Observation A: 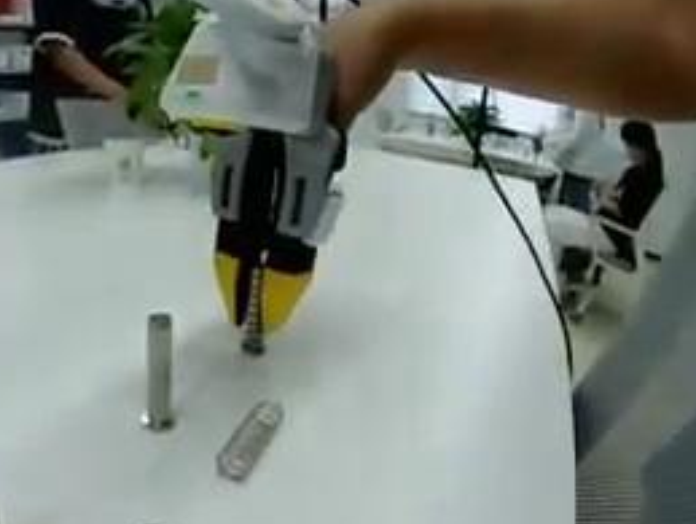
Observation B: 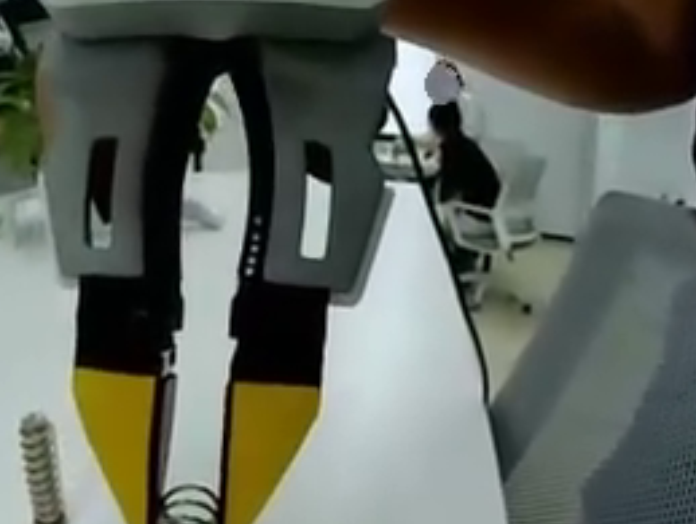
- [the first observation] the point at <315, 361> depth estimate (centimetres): 36.4
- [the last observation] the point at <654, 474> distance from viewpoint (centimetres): 21.7
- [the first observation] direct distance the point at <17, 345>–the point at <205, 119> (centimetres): 19.9
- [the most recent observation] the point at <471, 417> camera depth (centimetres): 36.7
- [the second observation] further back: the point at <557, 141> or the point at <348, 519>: point at <557, 141>
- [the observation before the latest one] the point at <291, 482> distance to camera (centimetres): 24.0
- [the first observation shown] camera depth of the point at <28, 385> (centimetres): 27.3
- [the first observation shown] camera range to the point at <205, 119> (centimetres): 25.9
